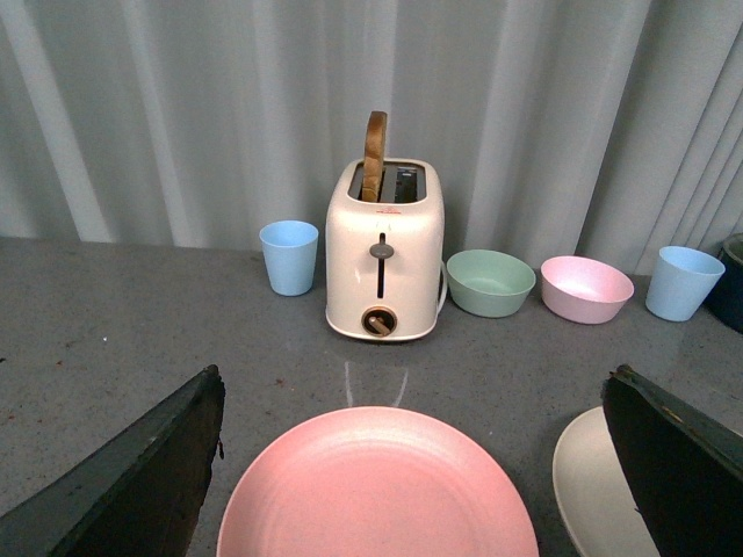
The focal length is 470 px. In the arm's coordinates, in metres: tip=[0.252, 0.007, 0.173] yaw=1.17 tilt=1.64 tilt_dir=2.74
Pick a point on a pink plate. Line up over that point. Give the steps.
Pink plate: at (377, 489)
Going straight down, the gripper lands: below the image
Gap right in the image ≈ 0.005 m
Gap up in the image ≈ 0.200 m
Image right, in the arm's axes = (cos(yaw), sin(yaw)) = (cos(1.17), sin(1.17)) = (0.390, 0.921)
Image up, in the arm's axes = (-sin(yaw), cos(yaw)) = (-0.921, 0.390)
Move = gap right · image right + gap up · image up = 0.005 · (0.390, 0.921) + 0.200 · (-0.921, 0.390) = (-0.182, 0.083) m
Goal = tip + move = (0.252, 0.007) + (-0.182, 0.083) = (0.070, 0.090) m
Distance to move = √((-0.182)² + 0.083²) = 0.200 m
Lined up before the move (within 0.02 m)? 0.200 ≥ 0.02, so no
